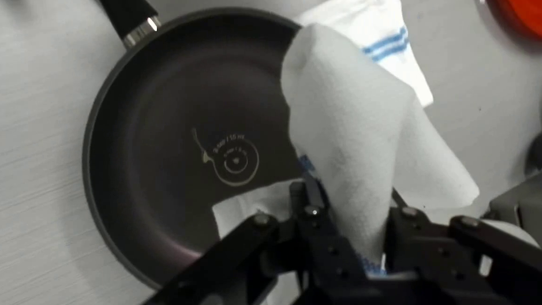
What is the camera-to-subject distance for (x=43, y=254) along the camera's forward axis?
365mm

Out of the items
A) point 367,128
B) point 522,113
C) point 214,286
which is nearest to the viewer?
point 214,286

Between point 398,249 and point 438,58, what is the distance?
1.460ft

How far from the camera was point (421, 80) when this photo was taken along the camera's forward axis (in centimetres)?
45.7

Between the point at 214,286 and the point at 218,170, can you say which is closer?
the point at 214,286

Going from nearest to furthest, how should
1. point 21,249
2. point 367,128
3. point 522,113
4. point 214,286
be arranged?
point 214,286, point 367,128, point 21,249, point 522,113

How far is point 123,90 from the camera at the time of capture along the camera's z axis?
34.7 cm

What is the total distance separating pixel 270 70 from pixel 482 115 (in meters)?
0.340

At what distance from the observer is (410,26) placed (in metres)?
0.468

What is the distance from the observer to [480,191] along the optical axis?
1.720 ft

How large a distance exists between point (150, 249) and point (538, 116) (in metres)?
0.609

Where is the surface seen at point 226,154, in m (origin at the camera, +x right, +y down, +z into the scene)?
(-0.052, 0.003, 0.406)

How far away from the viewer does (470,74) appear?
50.1 cm

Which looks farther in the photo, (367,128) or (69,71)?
(69,71)

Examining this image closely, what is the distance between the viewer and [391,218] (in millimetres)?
130

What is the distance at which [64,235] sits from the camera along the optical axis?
36.9 cm

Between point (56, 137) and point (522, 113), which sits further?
point (522, 113)

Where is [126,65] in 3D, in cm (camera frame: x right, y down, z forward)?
(-13.7, -8.2, 32.9)

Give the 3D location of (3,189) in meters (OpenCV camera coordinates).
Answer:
(-0.271, 0.038, 0.351)

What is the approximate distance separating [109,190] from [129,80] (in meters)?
0.114

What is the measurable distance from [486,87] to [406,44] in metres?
0.169

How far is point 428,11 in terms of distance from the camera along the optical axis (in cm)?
47.4

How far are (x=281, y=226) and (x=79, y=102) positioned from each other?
32.5 cm
